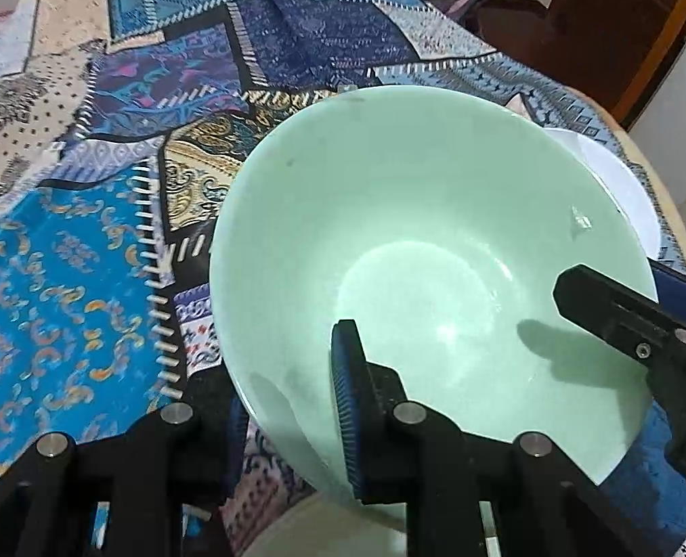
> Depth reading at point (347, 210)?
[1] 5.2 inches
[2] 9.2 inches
1
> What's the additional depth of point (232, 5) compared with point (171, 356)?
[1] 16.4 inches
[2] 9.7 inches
2
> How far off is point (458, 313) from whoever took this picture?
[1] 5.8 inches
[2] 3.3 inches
1
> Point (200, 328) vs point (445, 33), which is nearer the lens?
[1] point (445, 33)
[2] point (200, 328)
2
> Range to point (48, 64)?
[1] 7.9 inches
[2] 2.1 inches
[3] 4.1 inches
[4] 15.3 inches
4
